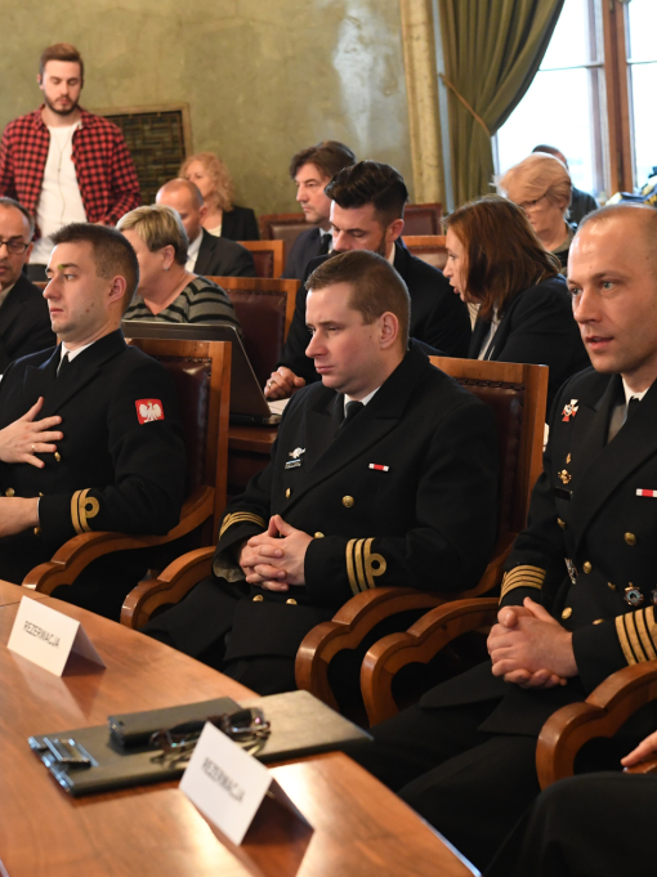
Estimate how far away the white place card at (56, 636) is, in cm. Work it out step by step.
Edge pixels: (14, 622), (104, 666)
True size ≈ 14.2 cm
Size in pixels = √((104 − 14)² + (666 − 622)²) = 100 px
Focal length ≈ 1210 px
Depth = focal length × true size ÷ size in pixels = 1210 × 14.2 ÷ 100 = 171.8 cm
